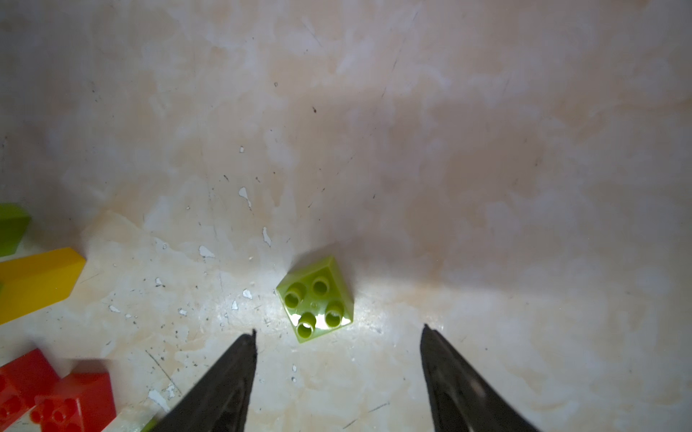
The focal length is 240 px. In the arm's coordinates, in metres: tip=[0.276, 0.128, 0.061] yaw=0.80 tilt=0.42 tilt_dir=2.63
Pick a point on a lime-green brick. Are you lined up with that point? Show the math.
Lime-green brick: pixel (313, 291)
Going straight down, the gripper lands at: (345, 309)
Error right in the image ≈ -0.016 m
Error up in the image ≈ 0.009 m
Image right, in the arm's axes = (cos(yaw), sin(yaw)) = (cos(0.80), sin(0.80)) = (0.697, 0.717)
Image up, in the arm's axes = (-sin(yaw), cos(yaw)) = (-0.717, 0.697)
Move = error right × image right + error up × image up = -0.016 × (0.697, 0.717) + 0.009 × (-0.717, 0.697) = (-0.018, -0.005) m
Target = tip + move = (0.276, 0.128) + (-0.018, -0.005) = (0.258, 0.123) m
Distance to move = √((-0.018)² + (-0.005)²) = 0.019 m
Lined up (within 0.02 m)? 0.019 < 0.02, so yes
